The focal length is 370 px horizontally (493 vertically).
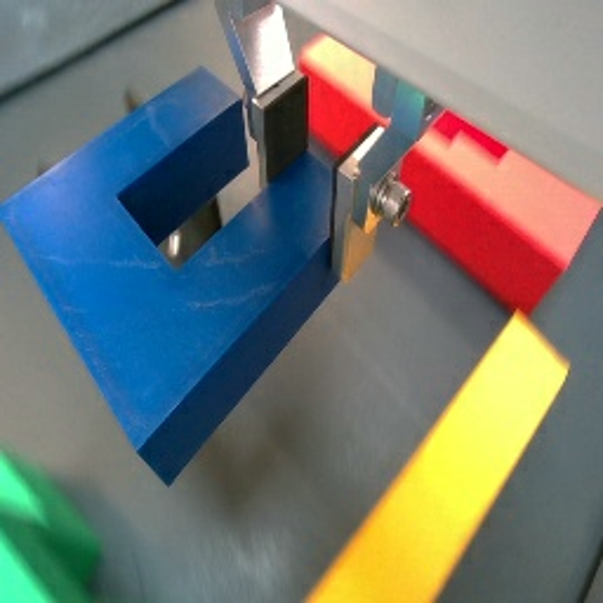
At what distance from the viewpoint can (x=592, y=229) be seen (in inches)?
11.78

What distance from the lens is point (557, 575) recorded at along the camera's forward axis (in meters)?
0.201

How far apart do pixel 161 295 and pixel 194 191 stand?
6.8 centimetres

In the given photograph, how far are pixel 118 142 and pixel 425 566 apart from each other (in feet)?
0.677

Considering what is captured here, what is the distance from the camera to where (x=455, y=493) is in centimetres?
18.4

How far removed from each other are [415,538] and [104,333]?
154 mm

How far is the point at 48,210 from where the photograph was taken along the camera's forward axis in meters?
0.150

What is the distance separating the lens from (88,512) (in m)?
0.214

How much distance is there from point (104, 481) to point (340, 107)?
26.3 centimetres

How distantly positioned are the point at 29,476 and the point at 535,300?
0.304 m

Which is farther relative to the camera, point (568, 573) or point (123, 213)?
point (568, 573)

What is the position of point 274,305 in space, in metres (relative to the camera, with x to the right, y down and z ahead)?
(-0.007, 0.001, 0.134)

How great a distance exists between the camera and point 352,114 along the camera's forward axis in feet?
0.956

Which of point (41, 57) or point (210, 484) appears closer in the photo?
point (210, 484)

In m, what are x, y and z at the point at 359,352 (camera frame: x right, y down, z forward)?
(0.045, 0.027, 0.256)

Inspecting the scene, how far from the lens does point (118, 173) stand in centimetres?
16.2

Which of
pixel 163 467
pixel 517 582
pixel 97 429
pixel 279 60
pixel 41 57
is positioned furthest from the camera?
pixel 41 57

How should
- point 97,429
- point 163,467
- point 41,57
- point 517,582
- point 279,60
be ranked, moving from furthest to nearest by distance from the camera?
point 41,57, point 97,429, point 517,582, point 279,60, point 163,467

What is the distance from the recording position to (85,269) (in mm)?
139

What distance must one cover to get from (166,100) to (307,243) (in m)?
0.100

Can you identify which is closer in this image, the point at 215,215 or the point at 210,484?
the point at 210,484

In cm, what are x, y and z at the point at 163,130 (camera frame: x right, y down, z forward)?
(-6.2, -6.1, 17.4)

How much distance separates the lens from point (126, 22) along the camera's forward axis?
40.7 centimetres
